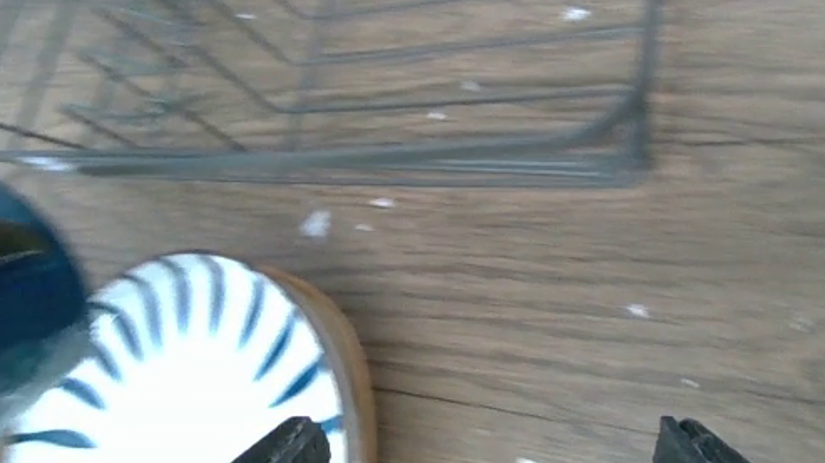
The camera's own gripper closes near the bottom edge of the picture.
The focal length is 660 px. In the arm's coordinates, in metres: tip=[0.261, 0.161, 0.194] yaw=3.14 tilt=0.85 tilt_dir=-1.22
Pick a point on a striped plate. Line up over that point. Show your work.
Striped plate: pixel (215, 348)
Spot straight below the gripper: (664, 456)
Error right in the picture ~ -0.194 m
Error up in the picture ~ 0.047 m
Picture right, in the arm's axes = (cos(yaw), sin(yaw)) = (cos(3.14), sin(3.14)) = (-1.000, 0.002)
Picture up, in the arm's axes = (-sin(yaw), cos(yaw)) = (-0.002, -1.000)
Move = error right * picture right + error up * picture up = -0.194 * (-1.000, 0.002) + 0.047 * (-0.002, -1.000) = (0.194, -0.047) m
Target = tip + move = (0.261, 0.161) + (0.194, -0.047) = (0.455, 0.114) m
Distance to move = sqrt(0.194**2 + (-0.047)**2) = 0.200 m
Already lined up (within 0.02 m)? 0.200 >= 0.02, so no
